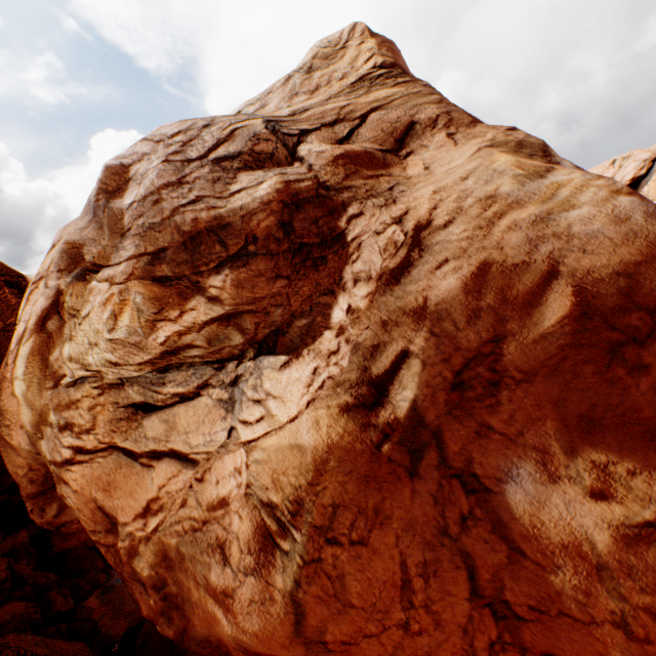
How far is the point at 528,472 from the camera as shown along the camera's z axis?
687 cm

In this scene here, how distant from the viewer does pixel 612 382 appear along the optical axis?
6.59 metres

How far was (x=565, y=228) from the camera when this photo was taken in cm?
705

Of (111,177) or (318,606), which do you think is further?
(111,177)

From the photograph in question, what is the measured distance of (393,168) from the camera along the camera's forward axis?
11359 millimetres

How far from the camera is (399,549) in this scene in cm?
669

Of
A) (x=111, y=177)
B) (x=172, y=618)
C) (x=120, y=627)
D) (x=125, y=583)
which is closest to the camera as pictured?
(x=172, y=618)

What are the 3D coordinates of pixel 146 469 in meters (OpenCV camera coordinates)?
(-4.97, 3.88, 8.96)

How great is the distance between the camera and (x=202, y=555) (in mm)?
7750

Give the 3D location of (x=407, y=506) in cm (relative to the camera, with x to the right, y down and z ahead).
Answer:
(168, 379, 695)

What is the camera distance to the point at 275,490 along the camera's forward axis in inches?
282

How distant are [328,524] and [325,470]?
40.6 inches

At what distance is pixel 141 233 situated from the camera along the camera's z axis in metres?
11.4

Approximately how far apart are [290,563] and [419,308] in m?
6.17

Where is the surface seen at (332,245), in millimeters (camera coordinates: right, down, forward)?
(135, -2408, 9570)

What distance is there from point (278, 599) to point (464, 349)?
659 centimetres

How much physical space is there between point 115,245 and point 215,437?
346 inches

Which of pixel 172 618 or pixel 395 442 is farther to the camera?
pixel 172 618

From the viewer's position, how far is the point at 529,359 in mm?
6996

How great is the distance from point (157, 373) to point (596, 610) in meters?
11.6

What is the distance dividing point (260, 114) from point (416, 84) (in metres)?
6.89

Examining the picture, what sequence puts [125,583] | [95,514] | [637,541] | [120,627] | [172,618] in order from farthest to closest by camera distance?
[120,627], [125,583], [95,514], [172,618], [637,541]

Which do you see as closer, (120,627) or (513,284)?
(513,284)
